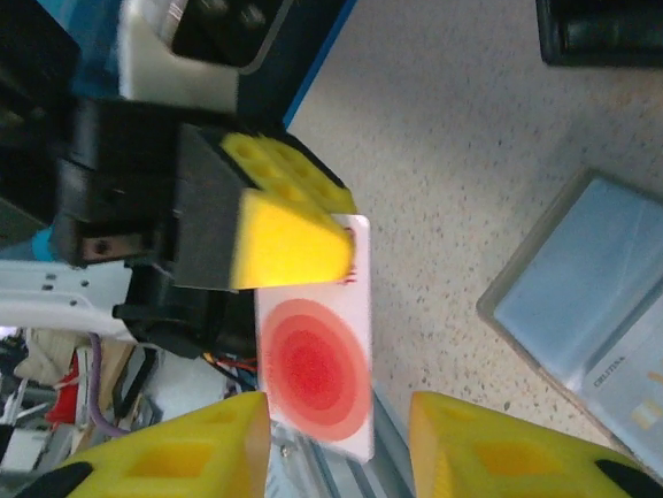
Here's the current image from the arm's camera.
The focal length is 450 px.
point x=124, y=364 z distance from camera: 84.4 cm
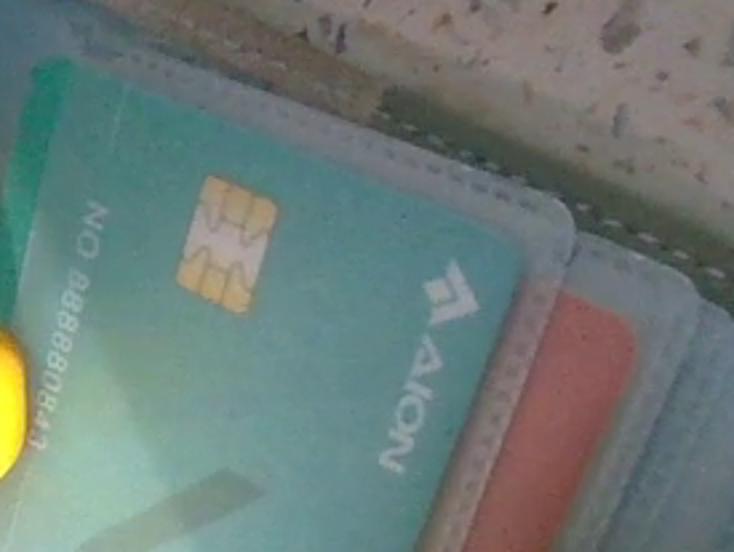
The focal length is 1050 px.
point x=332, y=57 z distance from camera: 10.5 cm
